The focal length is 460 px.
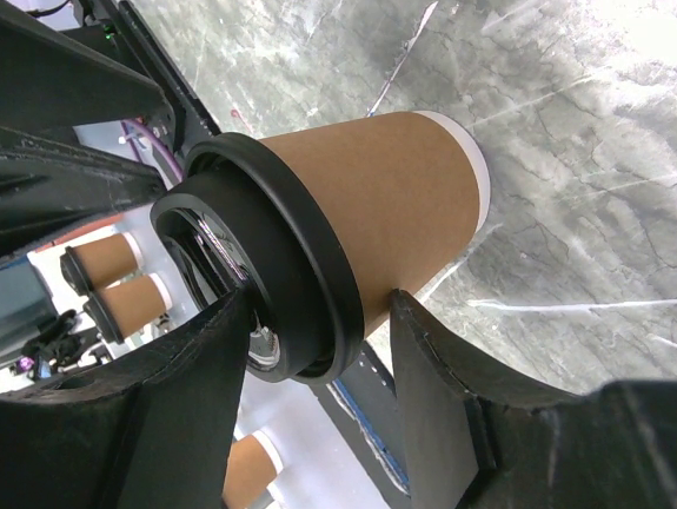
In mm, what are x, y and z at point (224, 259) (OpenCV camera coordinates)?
(-34, 2, 139)

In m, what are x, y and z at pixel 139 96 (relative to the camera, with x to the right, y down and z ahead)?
(-0.076, -0.060, 0.173)

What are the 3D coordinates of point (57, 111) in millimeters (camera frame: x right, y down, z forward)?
(-104, -53, 168)

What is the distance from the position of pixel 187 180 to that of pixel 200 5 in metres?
0.212

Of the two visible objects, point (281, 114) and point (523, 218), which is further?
point (281, 114)

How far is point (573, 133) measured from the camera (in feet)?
0.489

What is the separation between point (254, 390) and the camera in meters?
0.568

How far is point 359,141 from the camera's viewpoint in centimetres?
14.9

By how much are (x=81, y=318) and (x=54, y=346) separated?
161 mm

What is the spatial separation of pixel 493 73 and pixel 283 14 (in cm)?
12.5

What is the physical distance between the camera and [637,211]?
0.473 ft

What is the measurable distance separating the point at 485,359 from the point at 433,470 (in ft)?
0.074

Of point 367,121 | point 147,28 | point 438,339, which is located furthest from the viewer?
point 147,28

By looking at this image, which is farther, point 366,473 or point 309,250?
point 366,473

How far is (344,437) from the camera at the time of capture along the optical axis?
401 mm

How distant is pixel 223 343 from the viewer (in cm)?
11.0

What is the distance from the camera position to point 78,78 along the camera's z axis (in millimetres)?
160

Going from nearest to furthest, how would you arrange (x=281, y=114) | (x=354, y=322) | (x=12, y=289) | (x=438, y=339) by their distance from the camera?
(x=438, y=339)
(x=354, y=322)
(x=281, y=114)
(x=12, y=289)

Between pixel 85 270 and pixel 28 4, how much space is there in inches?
14.44

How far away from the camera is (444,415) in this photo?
0.072 m

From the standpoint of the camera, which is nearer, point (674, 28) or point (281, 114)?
point (674, 28)

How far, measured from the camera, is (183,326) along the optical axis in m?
0.107

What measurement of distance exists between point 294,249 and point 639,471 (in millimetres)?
99
